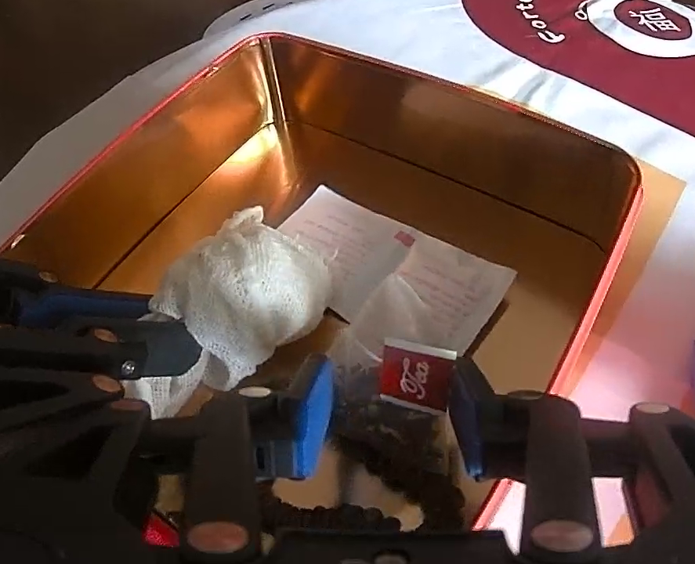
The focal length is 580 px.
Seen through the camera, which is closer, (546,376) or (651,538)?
(651,538)

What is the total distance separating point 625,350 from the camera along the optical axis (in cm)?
21.0

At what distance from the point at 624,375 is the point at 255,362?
0.446ft

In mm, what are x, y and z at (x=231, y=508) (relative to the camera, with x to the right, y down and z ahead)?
(-14, 27, 65)

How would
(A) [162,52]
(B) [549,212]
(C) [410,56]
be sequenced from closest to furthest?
(B) [549,212] < (C) [410,56] < (A) [162,52]

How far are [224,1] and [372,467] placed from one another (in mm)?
1506

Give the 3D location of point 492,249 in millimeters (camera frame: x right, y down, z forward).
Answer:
(59, -13, 235)

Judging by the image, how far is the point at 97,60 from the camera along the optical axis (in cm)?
133.1

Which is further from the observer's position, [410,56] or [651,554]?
[410,56]

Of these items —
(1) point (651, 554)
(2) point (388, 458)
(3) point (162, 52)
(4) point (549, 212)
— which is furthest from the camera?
(3) point (162, 52)

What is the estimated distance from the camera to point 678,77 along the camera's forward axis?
30.6 centimetres

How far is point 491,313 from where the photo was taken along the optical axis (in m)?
0.214

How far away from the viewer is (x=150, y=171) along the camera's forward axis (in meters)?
0.236

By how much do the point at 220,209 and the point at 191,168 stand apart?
0.024 metres

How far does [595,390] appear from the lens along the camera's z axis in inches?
7.97

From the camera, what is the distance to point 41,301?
0.159 m

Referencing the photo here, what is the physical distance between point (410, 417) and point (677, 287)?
5.50 inches

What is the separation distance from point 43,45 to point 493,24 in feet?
5.068

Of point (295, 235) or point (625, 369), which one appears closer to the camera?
point (625, 369)

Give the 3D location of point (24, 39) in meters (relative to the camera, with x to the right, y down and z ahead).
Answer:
(-1.003, -0.709, 1.476)

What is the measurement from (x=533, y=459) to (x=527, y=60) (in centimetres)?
30.7

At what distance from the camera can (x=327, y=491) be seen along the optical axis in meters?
0.183

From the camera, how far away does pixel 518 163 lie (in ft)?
0.738
